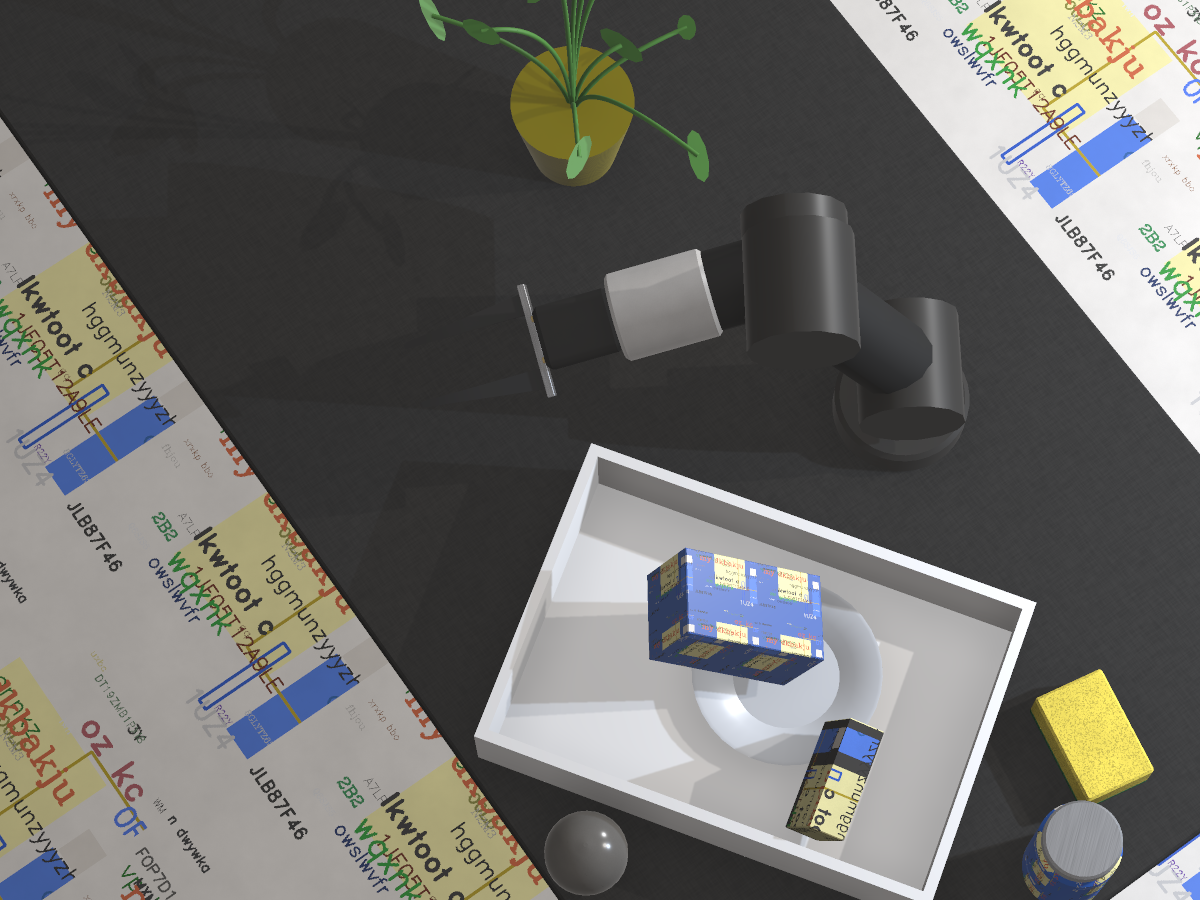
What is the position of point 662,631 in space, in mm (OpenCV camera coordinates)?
(49, 143, 2488)

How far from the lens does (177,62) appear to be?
108.56 inches

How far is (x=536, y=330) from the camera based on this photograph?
2519mm

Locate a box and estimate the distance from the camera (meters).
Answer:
(834,780), 2.459 meters

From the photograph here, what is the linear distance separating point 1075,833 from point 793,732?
0.847ft

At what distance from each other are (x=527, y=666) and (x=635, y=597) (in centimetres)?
10.6

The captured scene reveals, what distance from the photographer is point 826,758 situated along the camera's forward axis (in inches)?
97.93

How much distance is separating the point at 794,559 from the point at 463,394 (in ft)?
1.021

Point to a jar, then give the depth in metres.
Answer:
(1073, 852), 2.413 metres

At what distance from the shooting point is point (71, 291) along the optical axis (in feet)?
11.119

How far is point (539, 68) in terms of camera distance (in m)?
2.650

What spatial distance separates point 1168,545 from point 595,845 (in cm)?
54.5

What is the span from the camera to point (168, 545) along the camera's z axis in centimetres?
330.0

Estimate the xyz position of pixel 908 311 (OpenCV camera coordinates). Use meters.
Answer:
(0.247, -0.111, 2.529)

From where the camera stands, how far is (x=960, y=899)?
8.277ft

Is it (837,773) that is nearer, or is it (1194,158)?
(837,773)

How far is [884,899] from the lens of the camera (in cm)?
248.8

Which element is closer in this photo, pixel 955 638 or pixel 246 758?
pixel 955 638
